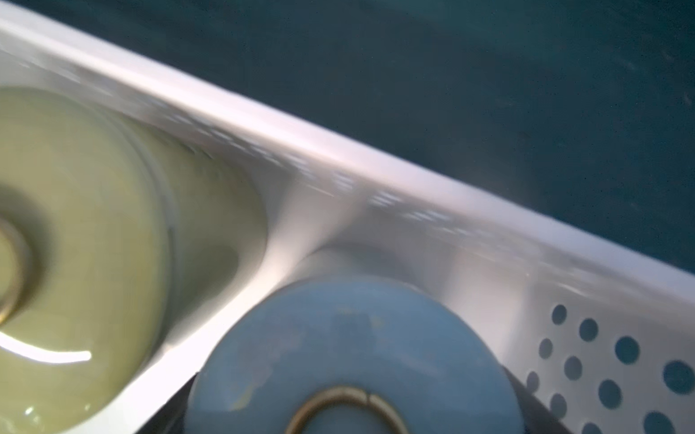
nearest pick (the surface at x=617, y=254, the surface at x=599, y=108) ... The surface at x=617, y=254.
nearest pick (the surface at x=156, y=261, the surface at x=572, y=96) ... The surface at x=156, y=261.
distance from the surface at x=156, y=261 to the surface at x=572, y=96 ... 0.186 meters.
the surface at x=599, y=108 to the surface at x=637, y=99 straight line ... 0.018 meters.
lens-to-surface at x=278, y=14 distance ... 0.149 meters.
the surface at x=637, y=99 camera range ... 0.151 meters.
the surface at x=680, y=15 depth (from camera) ... 0.151 meters.
real distance the surface at x=680, y=15 to the surface at x=278, y=14 ... 0.194 meters.
